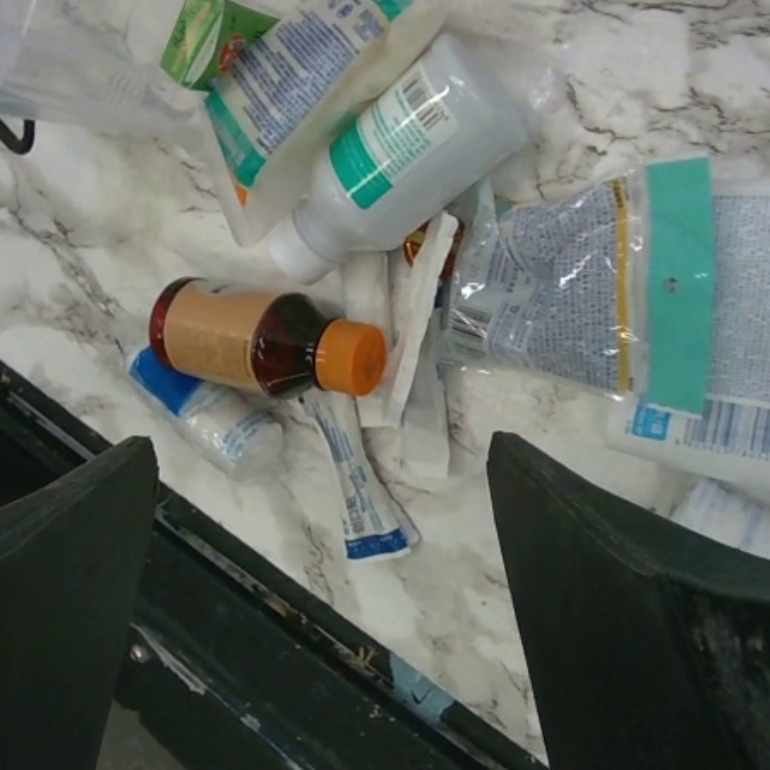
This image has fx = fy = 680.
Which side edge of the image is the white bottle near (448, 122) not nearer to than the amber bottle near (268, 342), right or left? left
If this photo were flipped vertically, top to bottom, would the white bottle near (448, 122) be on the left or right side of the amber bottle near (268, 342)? right
